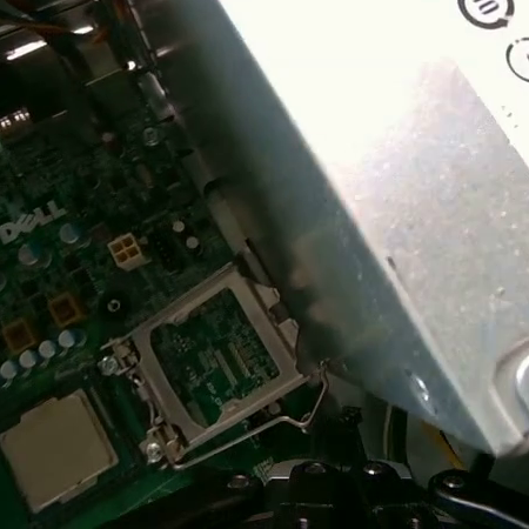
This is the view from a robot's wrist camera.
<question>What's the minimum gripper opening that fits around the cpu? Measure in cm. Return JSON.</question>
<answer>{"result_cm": 3.3}</answer>
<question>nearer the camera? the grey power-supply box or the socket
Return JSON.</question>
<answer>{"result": "grey power-supply box"}</answer>
